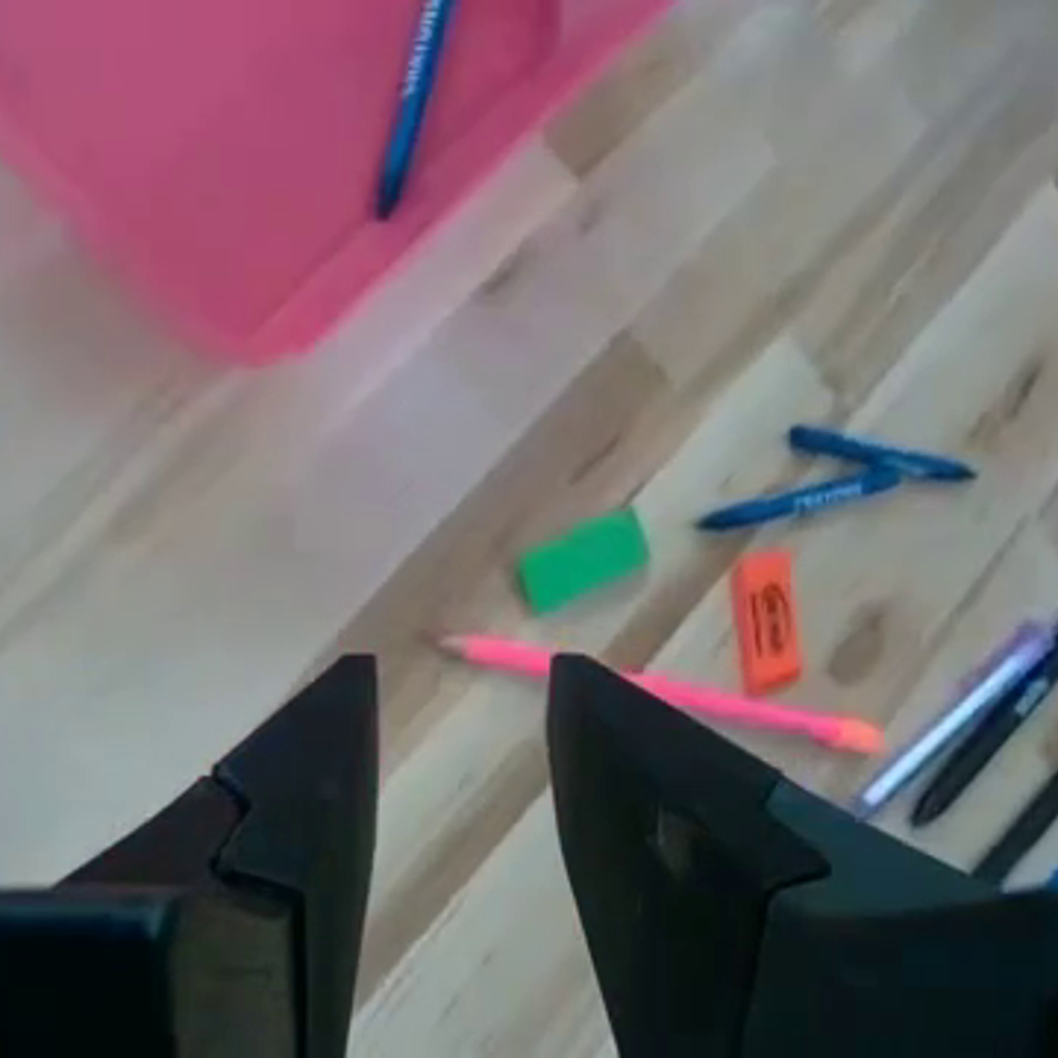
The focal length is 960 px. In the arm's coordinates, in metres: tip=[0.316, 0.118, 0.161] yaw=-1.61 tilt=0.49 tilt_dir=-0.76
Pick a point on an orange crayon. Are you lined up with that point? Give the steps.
Orange crayon: at (765, 621)
Where the gripper would land: (230, 610)
Offset right in the image ≈ 0.185 m
Offset up in the image ≈ -0.008 m
Image right, in the arm's axes = (cos(yaw), sin(yaw)) = (cos(-1.61), sin(-1.61)) = (-0.039, -0.999)
Image up, in the arm's axes = (-sin(yaw), cos(yaw)) = (0.999, -0.039)
Move = offset right × image right + offset up × image up = 0.185 × (-0.039, -0.999) + (-0.008) × (0.999, -0.039) = (-0.015, -0.185) m
Target = tip + move = (0.316, 0.118) + (-0.015, -0.185) = (0.301, -0.067) m
Distance to move = √((-0.015)² + (-0.185)²) = 0.186 m
Lined up (within 0.02 m)? 0.186 ≥ 0.02, so no
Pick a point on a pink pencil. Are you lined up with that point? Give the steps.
Pink pencil: at (762, 712)
Where the gripper would land: (230, 610)
Offset right in the image ≈ 0.185 m
Offset up in the image ≈ -0.040 m
Image right, in the arm's axes = (cos(yaw), sin(yaw)) = (cos(-1.61), sin(-1.61)) = (-0.039, -0.999)
Image up, in the arm's axes = (-sin(yaw), cos(yaw)) = (0.999, -0.039)
Move = offset right × image right + offset up × image up = 0.185 × (-0.039, -0.999) + (-0.040) × (0.999, -0.039) = (-0.047, -0.183) m
Target = tip + move = (0.316, 0.118) + (-0.047, -0.183) = (0.269, -0.065) m
Distance to move = √((-0.047)² + (-0.183)²) = 0.189 m
Lined up (within 0.02 m)? 0.189 ≥ 0.02, so no
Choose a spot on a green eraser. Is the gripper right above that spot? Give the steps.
Green eraser: at (580, 559)
Where the gripper would land: (230, 610)
Offset right in the image ≈ 0.114 m
Offset up in the image ≈ 0.014 m
Image right, in the arm's axes = (cos(yaw), sin(yaw)) = (cos(-1.61), sin(-1.61)) = (-0.039, -0.999)
Image up, in the arm's axes = (-sin(yaw), cos(yaw)) = (0.999, -0.039)
Move = offset right × image right + offset up × image up = 0.114 × (-0.039, -0.999) + 0.014 × (0.999, -0.039) = (0.010, -0.114) m
Target = tip + move = (0.316, 0.118) + (0.010, -0.114) = (0.326, 0.004) m
Distance to move = √(0.010² + (-0.114)²) = 0.114 m
Lined up (within 0.02 m)? 0.114 ≥ 0.02, so no
